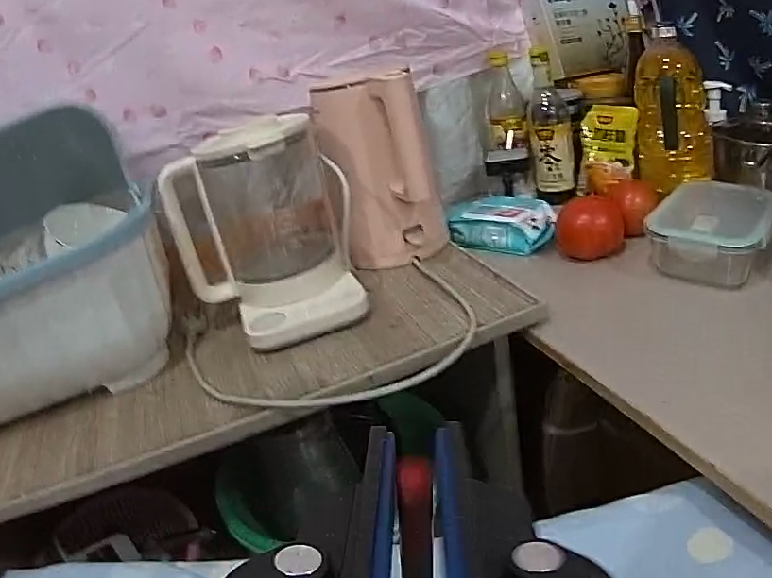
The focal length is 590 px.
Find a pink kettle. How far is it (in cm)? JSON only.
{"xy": [366, 120], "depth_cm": 66.0}
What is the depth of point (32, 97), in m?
0.64
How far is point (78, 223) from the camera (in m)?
0.62
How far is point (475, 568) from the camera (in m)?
0.08
